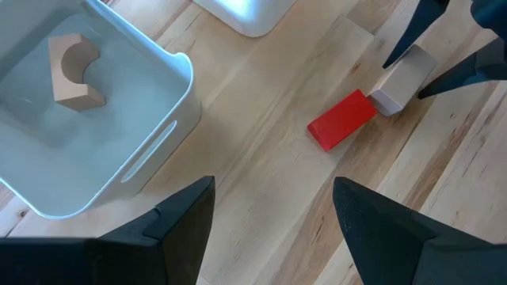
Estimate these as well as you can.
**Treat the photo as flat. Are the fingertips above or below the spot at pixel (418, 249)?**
Above

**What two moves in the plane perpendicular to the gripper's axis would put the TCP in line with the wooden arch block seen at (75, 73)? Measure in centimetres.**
18.4 cm left, 3.7 cm up

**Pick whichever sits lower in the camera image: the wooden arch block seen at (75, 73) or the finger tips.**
The finger tips

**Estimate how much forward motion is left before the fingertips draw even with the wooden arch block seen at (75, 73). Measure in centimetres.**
Approx. 15.7 cm

